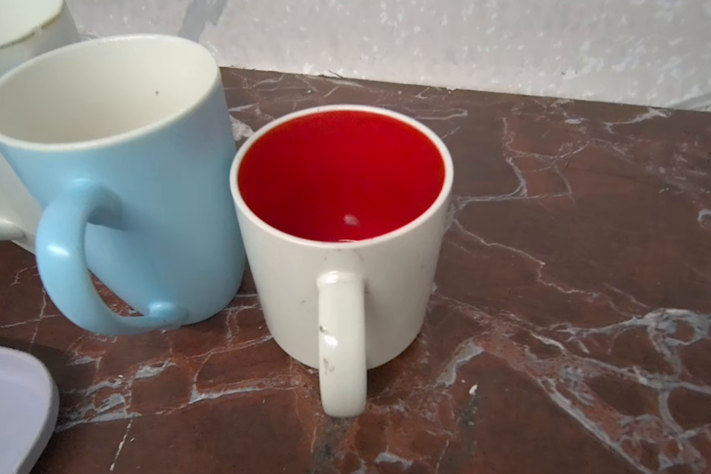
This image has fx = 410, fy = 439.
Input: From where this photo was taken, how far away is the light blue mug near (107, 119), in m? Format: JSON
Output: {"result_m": 0.187}
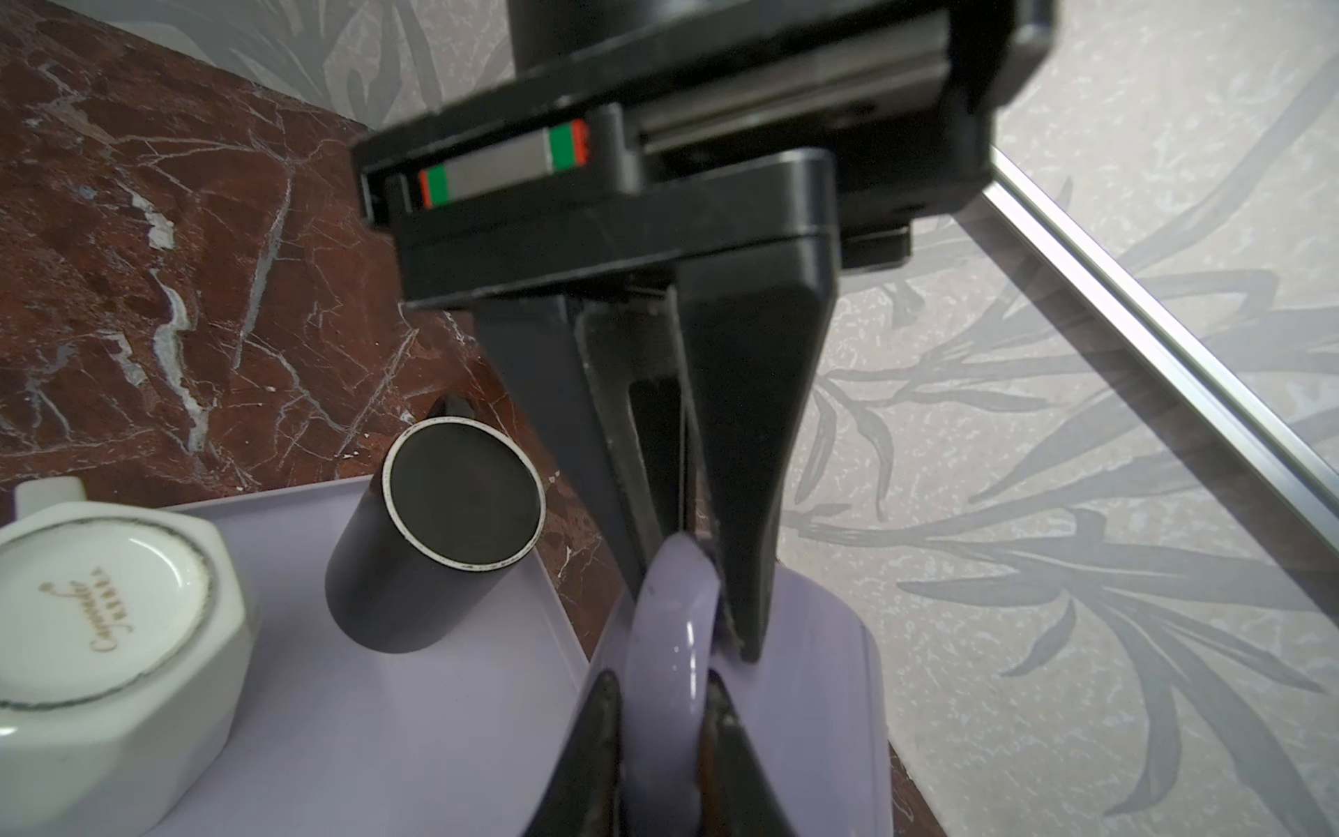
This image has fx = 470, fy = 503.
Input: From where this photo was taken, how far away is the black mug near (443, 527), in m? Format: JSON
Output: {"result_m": 0.210}
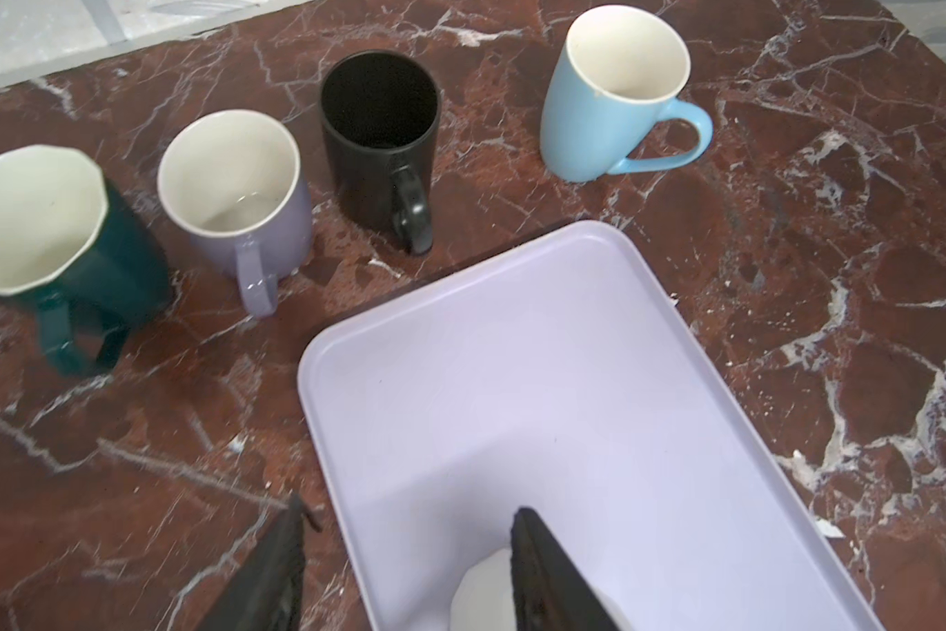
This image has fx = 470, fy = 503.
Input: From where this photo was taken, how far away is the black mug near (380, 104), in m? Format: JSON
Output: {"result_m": 0.346}
